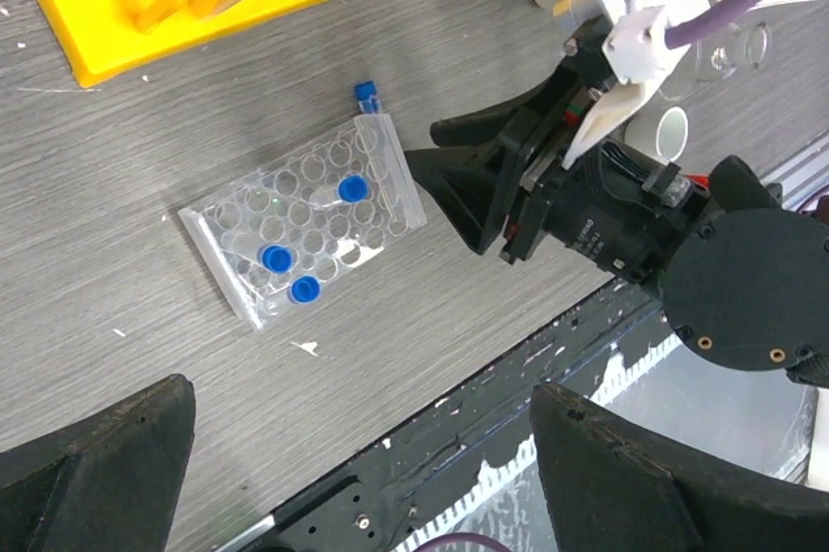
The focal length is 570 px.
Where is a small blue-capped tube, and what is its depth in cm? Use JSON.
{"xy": [348, 190], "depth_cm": 34.1}
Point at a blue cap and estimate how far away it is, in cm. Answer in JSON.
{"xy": [279, 260], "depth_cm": 33.5}
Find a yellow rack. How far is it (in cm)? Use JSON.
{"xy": [118, 33], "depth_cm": 27.0}
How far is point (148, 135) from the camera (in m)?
0.302
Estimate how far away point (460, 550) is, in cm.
52.0
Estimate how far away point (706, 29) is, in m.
0.199
